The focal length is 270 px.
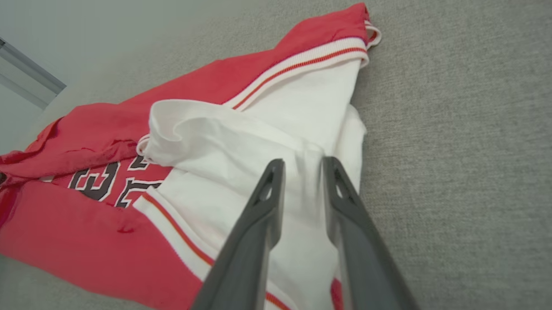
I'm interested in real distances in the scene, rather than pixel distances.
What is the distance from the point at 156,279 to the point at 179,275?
1.9cm

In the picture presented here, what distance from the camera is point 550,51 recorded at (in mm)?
116

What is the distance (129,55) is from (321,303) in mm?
463

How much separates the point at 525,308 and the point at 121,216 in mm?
220

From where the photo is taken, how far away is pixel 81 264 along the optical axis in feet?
0.655

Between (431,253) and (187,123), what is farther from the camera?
(187,123)

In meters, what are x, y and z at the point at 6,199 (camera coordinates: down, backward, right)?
(0.051, -0.320, -0.307)

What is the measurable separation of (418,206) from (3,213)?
417mm

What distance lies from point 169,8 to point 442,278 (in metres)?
0.879

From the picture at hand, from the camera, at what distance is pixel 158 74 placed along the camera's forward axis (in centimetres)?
31.3

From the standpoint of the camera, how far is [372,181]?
0.130 m

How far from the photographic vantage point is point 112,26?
84.9 cm

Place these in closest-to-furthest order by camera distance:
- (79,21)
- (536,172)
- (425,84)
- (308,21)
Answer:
(536,172) → (425,84) → (308,21) → (79,21)

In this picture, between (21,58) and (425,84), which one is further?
(21,58)

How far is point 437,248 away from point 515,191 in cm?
3.8

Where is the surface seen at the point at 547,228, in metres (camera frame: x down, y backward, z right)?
(0.027, -0.090, 0.097)

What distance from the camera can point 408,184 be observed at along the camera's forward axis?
0.121 m

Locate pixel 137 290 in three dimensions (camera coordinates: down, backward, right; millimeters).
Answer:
(79, -165, -81)

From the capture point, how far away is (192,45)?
317mm

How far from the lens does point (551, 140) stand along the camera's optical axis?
10.0cm

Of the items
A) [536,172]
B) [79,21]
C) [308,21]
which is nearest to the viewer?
[536,172]

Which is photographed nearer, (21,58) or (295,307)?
(295,307)

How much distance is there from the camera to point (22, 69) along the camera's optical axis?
1031 millimetres
